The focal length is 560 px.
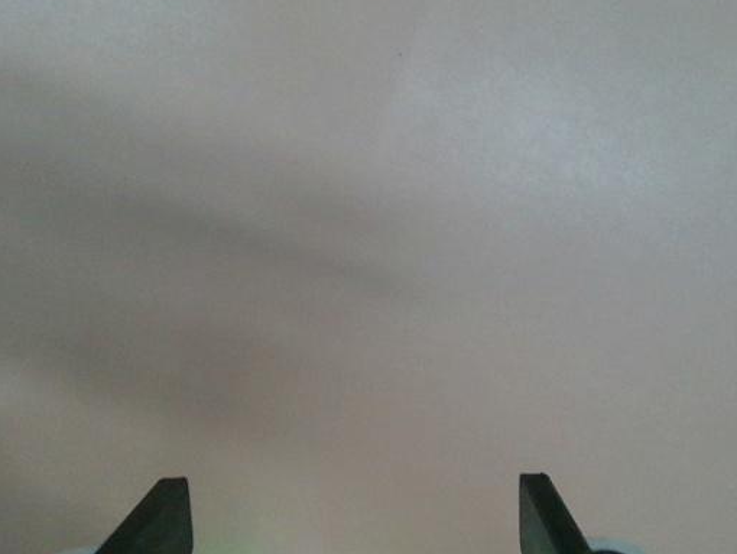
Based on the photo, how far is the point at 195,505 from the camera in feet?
2.378

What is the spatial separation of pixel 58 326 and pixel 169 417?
0.175 meters

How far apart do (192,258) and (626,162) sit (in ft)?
1.595

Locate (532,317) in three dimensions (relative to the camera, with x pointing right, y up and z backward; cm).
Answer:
(18.2, -4.5, -61.2)

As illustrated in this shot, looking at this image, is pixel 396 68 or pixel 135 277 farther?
pixel 135 277

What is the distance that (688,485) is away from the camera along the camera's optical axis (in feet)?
2.049

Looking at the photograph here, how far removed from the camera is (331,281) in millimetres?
636

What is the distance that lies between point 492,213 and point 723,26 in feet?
0.931

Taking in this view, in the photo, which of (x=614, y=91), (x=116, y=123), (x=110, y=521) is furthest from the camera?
(x=110, y=521)

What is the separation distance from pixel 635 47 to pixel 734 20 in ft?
0.309

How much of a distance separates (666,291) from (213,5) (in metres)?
0.569

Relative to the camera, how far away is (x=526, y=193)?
0.585 m

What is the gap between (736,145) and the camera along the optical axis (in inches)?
21.43

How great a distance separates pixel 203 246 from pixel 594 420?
0.490m

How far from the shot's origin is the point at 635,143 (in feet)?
1.832

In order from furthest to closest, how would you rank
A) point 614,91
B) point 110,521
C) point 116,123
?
point 110,521
point 116,123
point 614,91

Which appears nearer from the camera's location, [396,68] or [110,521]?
[396,68]

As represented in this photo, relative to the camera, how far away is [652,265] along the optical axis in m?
0.581

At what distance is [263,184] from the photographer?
625 millimetres

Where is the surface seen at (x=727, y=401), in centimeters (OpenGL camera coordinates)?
(39.9, -13.8, -59.8)

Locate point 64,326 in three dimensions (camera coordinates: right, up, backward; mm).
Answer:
(-372, -60, -696)

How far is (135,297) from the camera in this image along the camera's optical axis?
67.5cm

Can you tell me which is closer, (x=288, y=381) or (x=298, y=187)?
(x=298, y=187)
